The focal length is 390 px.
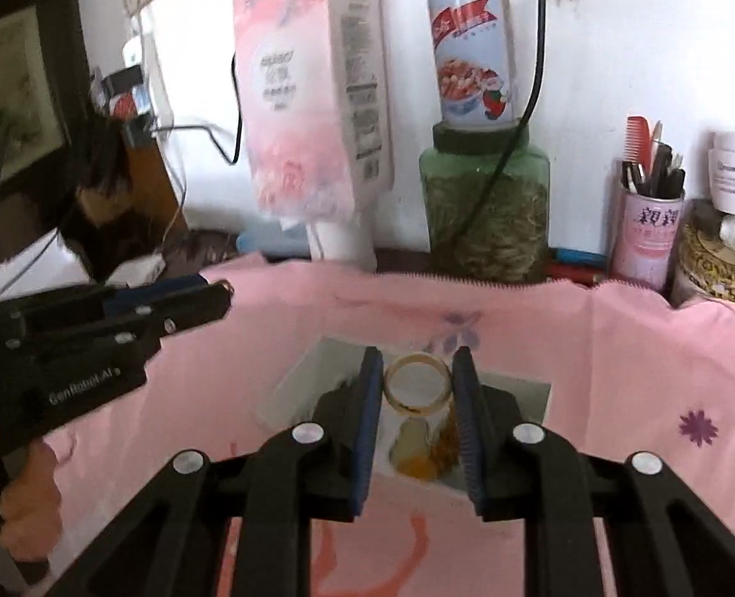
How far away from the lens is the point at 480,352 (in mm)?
326

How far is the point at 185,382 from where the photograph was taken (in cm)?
36.9

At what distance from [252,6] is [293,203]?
0.209 metres

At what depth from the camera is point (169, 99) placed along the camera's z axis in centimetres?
54.1

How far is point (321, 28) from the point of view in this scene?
270 millimetres

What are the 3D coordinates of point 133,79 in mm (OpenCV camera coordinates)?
(-404, -346, 490)

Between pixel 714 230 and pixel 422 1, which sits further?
pixel 422 1

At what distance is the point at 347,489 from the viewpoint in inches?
2.82

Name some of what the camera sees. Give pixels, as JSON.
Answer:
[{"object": "pale ring", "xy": [417, 384]}]

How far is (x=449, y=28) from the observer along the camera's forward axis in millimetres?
231

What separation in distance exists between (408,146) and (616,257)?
0.815ft

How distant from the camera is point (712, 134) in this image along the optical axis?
0.229 metres

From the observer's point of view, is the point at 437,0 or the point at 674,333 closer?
the point at 437,0

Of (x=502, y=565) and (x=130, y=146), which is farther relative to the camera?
(x=130, y=146)

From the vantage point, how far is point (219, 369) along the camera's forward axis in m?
0.376

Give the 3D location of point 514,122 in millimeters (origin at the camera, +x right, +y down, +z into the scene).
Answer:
(114, -138, 270)

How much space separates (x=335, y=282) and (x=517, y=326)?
18.4cm

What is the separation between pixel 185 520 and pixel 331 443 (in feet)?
0.121
